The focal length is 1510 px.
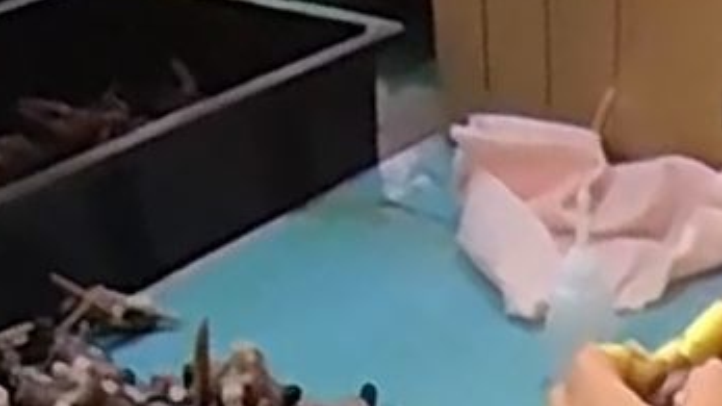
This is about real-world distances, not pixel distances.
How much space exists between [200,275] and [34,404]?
21.4cm

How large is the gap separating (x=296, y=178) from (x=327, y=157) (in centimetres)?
3.0

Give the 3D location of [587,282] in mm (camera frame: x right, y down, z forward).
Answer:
(109, 38, 730)

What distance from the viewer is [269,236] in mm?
898

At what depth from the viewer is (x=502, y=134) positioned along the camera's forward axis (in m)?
0.84

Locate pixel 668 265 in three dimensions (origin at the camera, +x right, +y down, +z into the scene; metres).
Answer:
(0.157, 0.032, 0.772)

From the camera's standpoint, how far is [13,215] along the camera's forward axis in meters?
0.77

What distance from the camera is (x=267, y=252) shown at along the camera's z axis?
0.88m

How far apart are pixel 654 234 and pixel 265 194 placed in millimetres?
219

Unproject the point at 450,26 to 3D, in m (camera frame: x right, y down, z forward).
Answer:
(0.054, -0.107, 0.930)

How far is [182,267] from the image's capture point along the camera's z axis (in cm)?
84.9

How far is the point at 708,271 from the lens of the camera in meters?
0.77

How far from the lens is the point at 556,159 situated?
0.83 m

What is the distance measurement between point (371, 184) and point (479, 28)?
127mm

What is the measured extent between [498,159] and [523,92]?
0.07 metres

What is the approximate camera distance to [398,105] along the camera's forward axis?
1.40 m

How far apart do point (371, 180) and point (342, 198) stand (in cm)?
3.9

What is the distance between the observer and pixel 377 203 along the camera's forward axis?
0.94 meters
